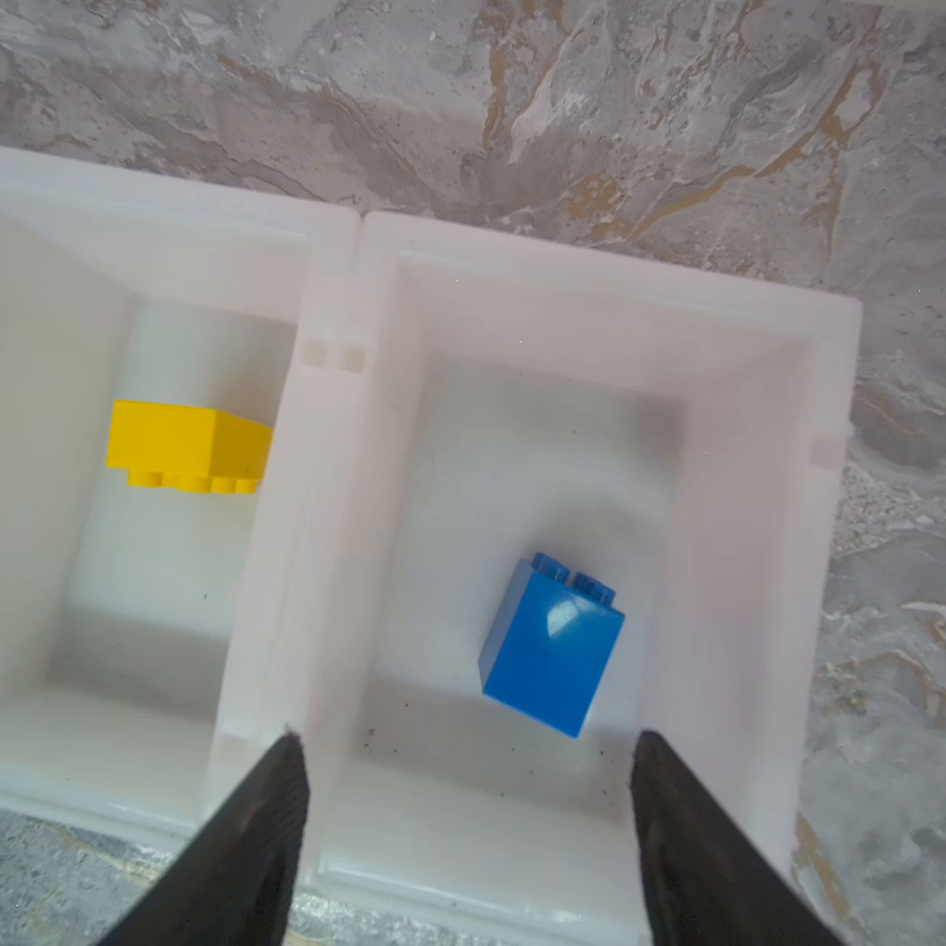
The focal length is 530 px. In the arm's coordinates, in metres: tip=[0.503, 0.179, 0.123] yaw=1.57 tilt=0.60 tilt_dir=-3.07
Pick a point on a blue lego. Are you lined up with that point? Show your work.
Blue lego: at (557, 625)
Going straight down, the gripper lands at: (475, 647)
Error right in the picture ≈ 0.026 m
Error up in the picture ≈ 0.013 m
Picture right, in the arm's axes = (cos(yaw), sin(yaw)) = (cos(1.57), sin(1.57)) = (0.001, 1.000)
Picture up, in the arm's axes = (-sin(yaw), cos(yaw)) = (-1.000, 0.001)
Move = error right × picture right + error up × picture up = 0.026 × (0.001, 1.000) + 0.013 × (-1.000, 0.001) = (-0.013, 0.026) m
Target = tip + move = (0.503, 0.179) + (-0.013, 0.026) = (0.490, 0.205) m
Length of the move = √((-0.013)² + 0.026²) = 0.029 m
Lined up (within 0.02 m)? 0.029 ≥ 0.02, so no
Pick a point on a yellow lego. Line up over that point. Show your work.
Yellow lego: at (189, 448)
Going straight down, the gripper lands at: (475, 647)
Error right in the picture ≈ -0.082 m
Error up in the picture ≈ 0.063 m
Picture right, in the arm's axes = (cos(yaw), sin(yaw)) = (cos(1.57), sin(1.57)) = (0.001, 1.000)
Picture up, in the arm's axes = (-sin(yaw), cos(yaw)) = (-1.000, 0.001)
Move = error right × picture right + error up × picture up = -0.082 × (0.001, 1.000) + 0.063 × (-1.000, 0.001) = (-0.063, -0.082) m
Target = tip + move = (0.503, 0.179) + (-0.063, -0.082) = (0.440, 0.097) m
Length of the move = √((-0.063)² + (-0.082)²) = 0.103 m
Lined up before the move (within 0.02 m)? 0.103 ≥ 0.02, so no
